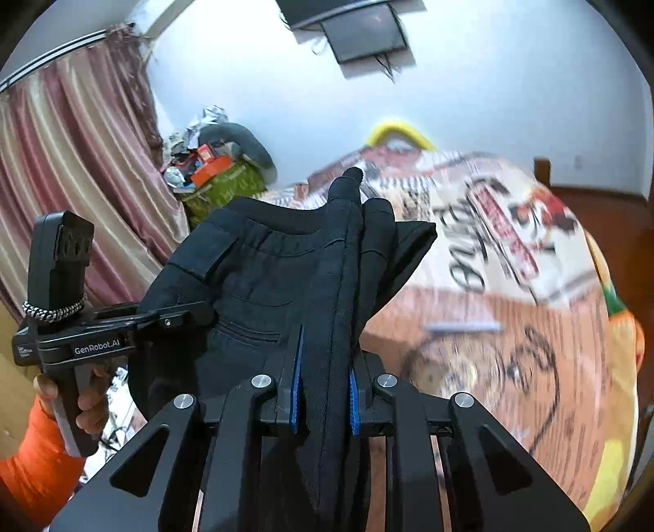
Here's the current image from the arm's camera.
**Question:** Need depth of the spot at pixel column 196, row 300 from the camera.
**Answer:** Roughly 17.6 cm from the viewpoint.

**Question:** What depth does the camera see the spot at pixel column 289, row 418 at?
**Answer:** I'd say 6.3 cm.

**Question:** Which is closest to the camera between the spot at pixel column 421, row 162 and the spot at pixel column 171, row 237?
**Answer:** The closer one is the spot at pixel column 421, row 162.

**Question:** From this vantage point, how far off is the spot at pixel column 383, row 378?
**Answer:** Approximately 7.9 cm.

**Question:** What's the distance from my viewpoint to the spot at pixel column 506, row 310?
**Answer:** Close to 28.3 cm.

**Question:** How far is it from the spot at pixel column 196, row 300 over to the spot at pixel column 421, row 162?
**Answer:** Around 69.3 cm, point to point.

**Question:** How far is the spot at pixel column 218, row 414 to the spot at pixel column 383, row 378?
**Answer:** Estimated: 5.5 cm.

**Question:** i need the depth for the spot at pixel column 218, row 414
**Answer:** Around 6.3 cm.

